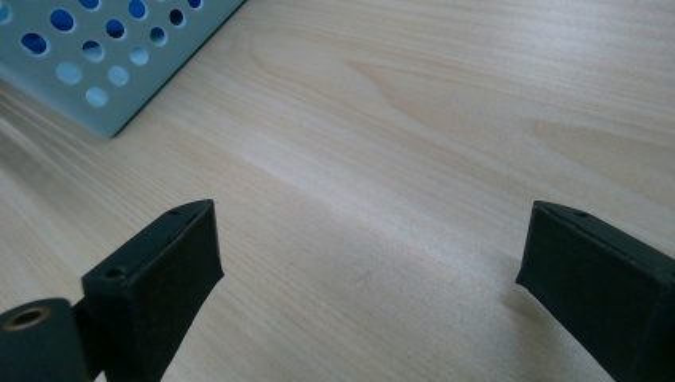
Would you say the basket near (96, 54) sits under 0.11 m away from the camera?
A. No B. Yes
A
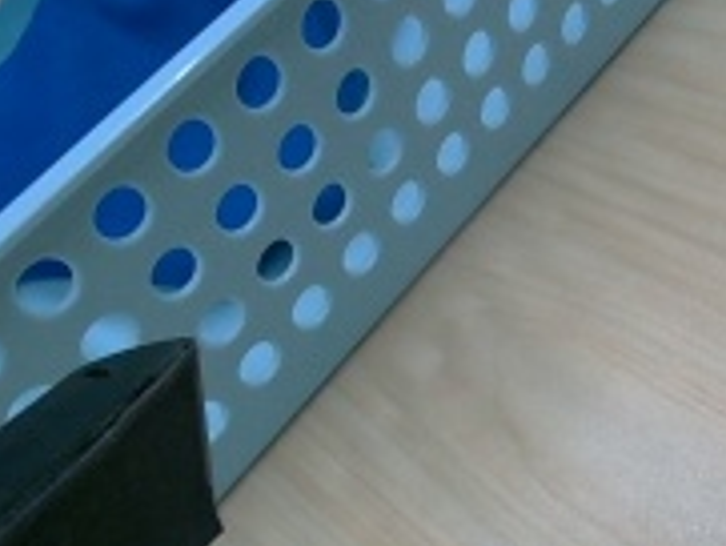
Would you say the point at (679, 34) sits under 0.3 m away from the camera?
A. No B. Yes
B
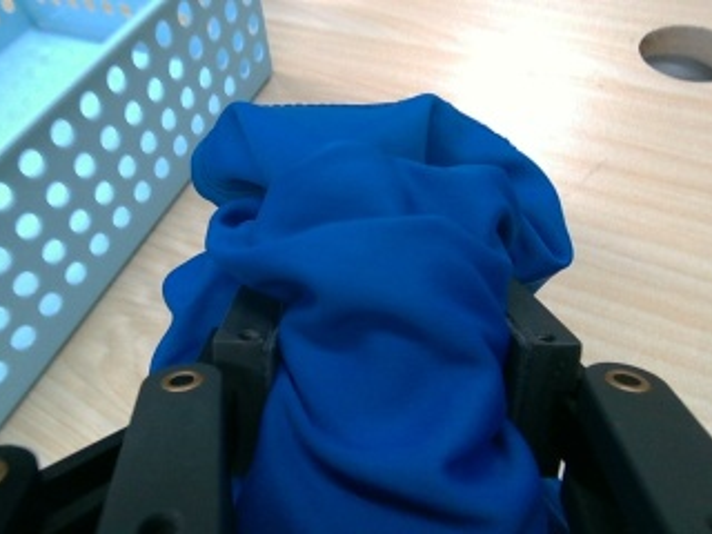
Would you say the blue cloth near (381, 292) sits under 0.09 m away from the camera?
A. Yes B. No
A
